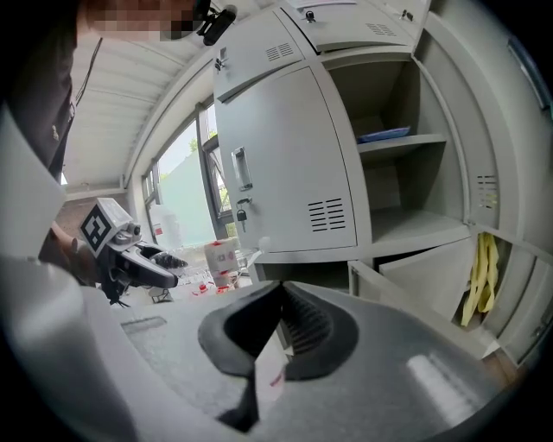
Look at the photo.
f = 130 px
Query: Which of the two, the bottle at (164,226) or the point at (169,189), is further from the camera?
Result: The point at (169,189) lies farther out.
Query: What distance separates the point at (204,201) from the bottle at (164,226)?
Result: About 59.2cm, straight-line.
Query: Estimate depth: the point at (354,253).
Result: I'd estimate 24.3cm.
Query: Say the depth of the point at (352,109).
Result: About 40.5cm.
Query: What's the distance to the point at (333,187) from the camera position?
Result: Depth: 23.8cm.
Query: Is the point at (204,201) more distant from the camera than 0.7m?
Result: yes
